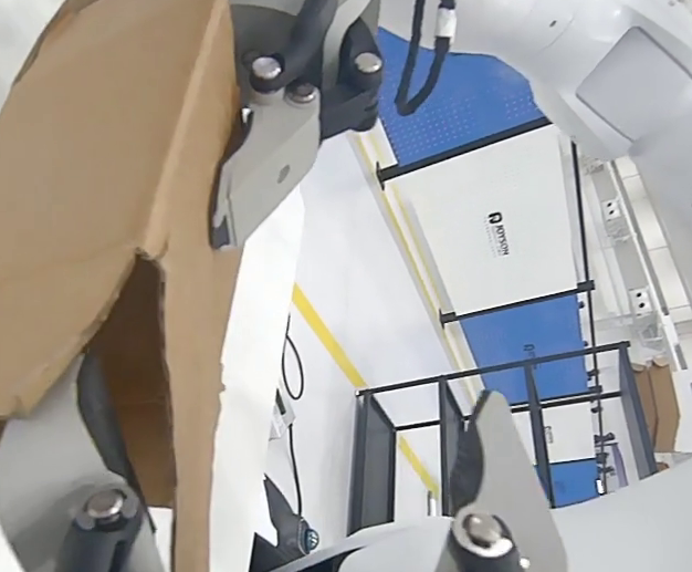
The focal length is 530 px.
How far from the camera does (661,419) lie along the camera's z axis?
5.813 ft

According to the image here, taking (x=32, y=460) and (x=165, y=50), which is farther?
(x=165, y=50)

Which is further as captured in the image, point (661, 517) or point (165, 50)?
point (661, 517)

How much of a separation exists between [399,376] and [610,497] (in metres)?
2.535

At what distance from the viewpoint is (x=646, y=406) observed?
184.2 centimetres

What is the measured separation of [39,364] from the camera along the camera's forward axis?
8.6 cm

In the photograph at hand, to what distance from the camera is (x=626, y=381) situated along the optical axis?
1.888 meters

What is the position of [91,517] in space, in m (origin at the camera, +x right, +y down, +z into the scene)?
(-0.040, 0.036, 0.076)

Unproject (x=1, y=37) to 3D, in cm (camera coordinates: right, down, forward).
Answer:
(-19.1, -13.9, 30.4)

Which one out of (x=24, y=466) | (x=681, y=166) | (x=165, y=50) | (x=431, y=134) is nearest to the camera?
(x=24, y=466)

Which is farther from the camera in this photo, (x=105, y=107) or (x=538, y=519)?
(x=105, y=107)

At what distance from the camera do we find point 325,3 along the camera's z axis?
169 millimetres

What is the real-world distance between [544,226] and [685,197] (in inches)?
131.70

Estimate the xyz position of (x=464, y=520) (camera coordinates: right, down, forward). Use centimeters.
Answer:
(2.1, 4.0, 8.8)

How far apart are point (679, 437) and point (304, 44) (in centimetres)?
200.6

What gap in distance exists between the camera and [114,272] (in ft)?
0.314

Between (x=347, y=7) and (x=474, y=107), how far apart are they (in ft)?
10.627

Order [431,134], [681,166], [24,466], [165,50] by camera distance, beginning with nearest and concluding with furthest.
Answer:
[24,466], [165,50], [681,166], [431,134]

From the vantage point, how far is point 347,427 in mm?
2227

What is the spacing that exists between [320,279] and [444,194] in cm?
155.9

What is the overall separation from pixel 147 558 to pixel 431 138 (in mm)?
3426

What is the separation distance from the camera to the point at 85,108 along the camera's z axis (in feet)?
0.429

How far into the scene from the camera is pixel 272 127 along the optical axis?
0.518ft
